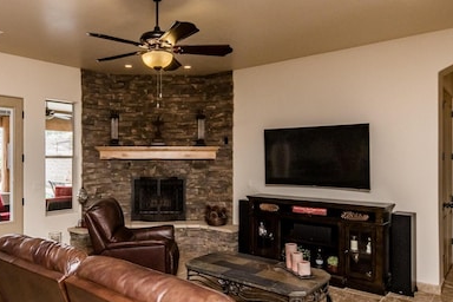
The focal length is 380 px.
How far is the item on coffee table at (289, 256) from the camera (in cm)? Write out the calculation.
Endpoints: (291, 242), (291, 269)
Real size ≈ 24.9 cm
Size in the image = 269 − 242 = 27 px
Distance = focal length × real size / size in the image = 380 × 24.9 / 27 = 350.4 cm
